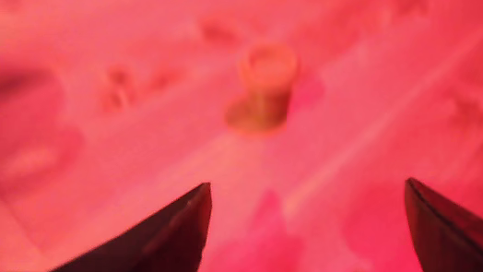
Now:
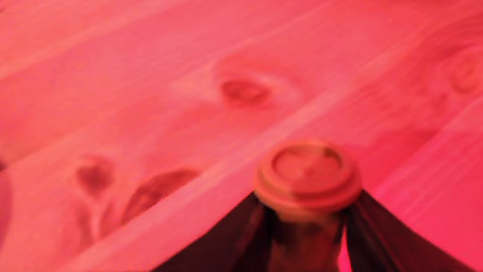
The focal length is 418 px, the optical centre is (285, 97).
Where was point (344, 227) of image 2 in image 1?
on the gripper
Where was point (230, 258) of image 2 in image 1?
on the gripper
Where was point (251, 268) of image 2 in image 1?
on the gripper
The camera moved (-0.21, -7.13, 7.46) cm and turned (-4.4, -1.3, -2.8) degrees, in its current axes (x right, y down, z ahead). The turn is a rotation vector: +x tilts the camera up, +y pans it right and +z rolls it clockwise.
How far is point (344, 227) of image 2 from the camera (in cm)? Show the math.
In image 1: it moves with the camera, so can't triangulate
Depth by eye ≈ 11.8 cm
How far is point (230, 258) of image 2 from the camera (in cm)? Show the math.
In image 1: it moves with the camera, so can't triangulate
Depth by eye ≈ 8.7 cm
